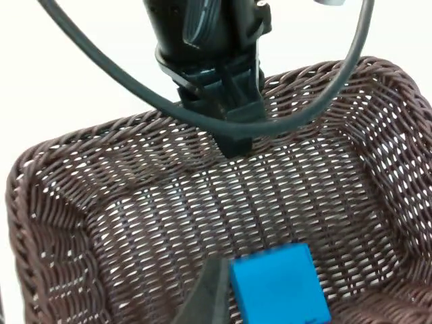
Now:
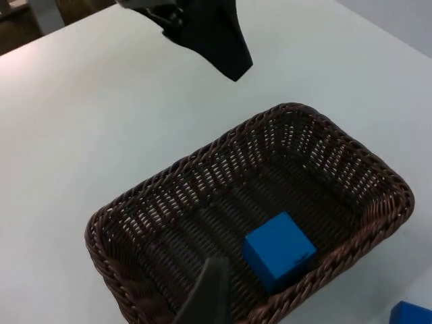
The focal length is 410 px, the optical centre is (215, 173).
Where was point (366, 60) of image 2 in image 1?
out of view
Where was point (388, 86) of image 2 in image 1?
out of view
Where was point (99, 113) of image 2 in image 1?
hidden
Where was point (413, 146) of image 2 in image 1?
out of view
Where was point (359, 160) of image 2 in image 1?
out of view
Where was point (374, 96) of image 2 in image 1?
out of view
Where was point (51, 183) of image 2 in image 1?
[110, 114]
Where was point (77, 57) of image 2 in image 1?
out of view
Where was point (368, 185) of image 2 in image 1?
out of view
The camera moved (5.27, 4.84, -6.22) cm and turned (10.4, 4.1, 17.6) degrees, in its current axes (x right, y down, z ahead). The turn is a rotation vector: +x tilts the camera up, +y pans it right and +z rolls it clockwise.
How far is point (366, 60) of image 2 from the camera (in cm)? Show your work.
Match in image 1: out of view, so can't triangulate
Depth ≈ 62.4 cm
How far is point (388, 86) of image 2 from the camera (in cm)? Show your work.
Match in image 1: out of view, so can't triangulate
Depth ≈ 59.0 cm
